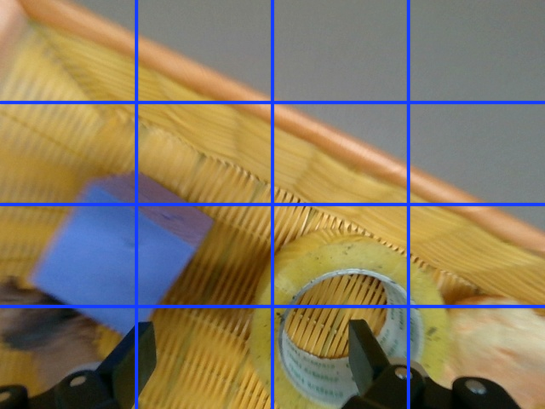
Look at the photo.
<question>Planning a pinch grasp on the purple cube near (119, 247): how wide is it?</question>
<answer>61 mm</answer>
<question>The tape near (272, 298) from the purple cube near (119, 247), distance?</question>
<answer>83 mm</answer>
